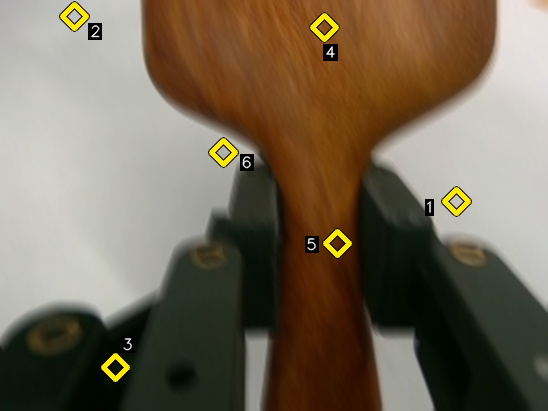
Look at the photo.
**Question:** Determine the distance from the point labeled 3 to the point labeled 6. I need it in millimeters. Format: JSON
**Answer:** {"result_mm": 164}

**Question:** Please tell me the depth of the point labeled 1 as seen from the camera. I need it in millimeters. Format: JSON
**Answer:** {"result_mm": 206}

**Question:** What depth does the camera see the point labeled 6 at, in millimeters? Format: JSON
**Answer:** {"result_mm": 222}

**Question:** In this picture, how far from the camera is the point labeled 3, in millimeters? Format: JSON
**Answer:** {"result_mm": 67}

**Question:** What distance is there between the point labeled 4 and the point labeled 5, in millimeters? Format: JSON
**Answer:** {"result_mm": 49}

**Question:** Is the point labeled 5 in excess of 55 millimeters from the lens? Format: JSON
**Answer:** {"result": true}

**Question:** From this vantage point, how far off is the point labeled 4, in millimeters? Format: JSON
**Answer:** {"result_mm": 89}

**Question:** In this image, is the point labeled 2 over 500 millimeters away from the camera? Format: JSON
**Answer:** {"result": false}

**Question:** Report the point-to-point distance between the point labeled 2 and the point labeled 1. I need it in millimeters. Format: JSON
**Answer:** {"result_mm": 290}

